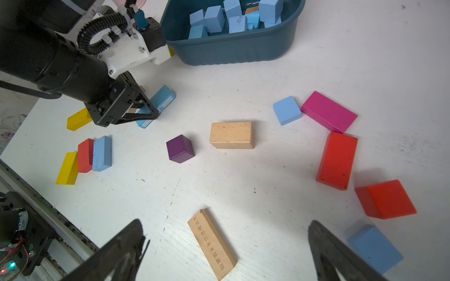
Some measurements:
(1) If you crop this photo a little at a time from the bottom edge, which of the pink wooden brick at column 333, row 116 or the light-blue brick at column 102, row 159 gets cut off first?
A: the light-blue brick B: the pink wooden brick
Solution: A
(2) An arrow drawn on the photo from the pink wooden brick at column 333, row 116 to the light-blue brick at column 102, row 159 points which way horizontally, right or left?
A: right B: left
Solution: B
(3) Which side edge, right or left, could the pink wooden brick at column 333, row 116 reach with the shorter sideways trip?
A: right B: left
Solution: A
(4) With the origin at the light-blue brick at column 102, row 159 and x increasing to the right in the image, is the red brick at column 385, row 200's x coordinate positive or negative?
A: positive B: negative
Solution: A
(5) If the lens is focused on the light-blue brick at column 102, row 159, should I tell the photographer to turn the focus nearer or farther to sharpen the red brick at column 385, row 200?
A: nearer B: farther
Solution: A
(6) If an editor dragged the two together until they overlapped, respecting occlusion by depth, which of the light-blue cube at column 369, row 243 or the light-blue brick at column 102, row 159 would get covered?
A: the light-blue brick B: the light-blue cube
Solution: A
